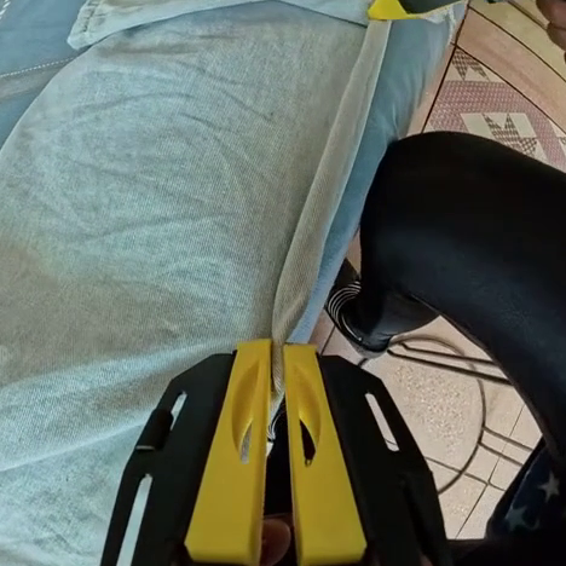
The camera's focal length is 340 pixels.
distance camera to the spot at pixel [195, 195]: 10 inches
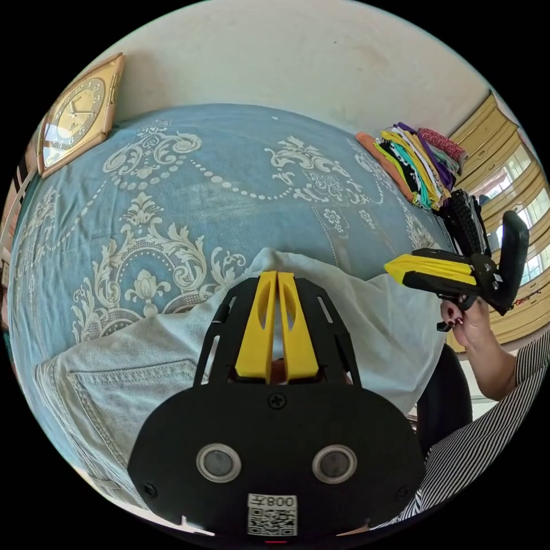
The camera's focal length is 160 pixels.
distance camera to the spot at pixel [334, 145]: 21 inches
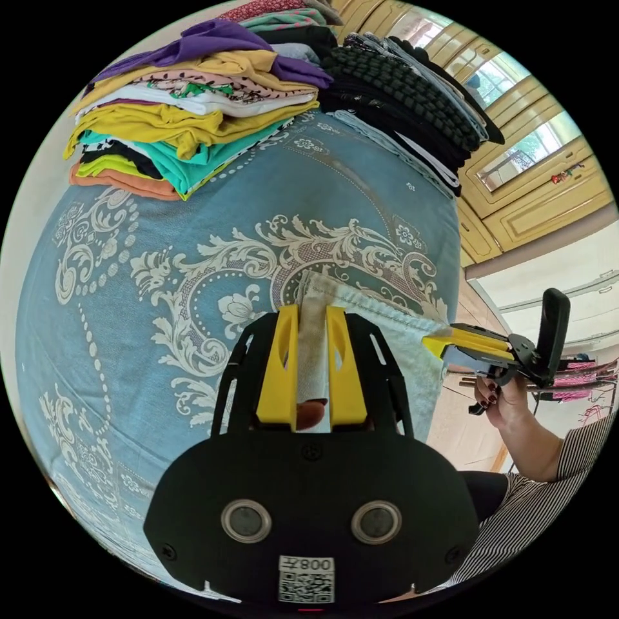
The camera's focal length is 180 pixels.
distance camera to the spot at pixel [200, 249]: 9 inches
